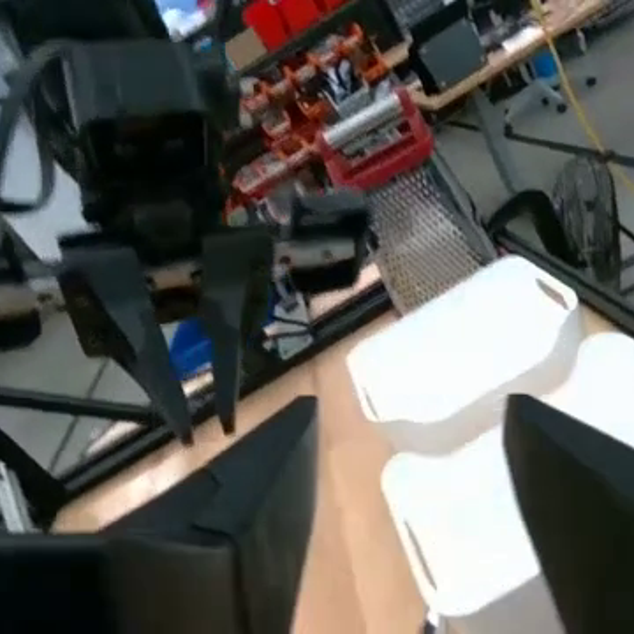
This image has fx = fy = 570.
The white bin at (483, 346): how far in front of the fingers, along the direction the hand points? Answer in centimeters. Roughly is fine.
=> 37
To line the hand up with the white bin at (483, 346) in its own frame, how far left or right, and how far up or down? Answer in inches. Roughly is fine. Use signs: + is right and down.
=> (+4, +6)
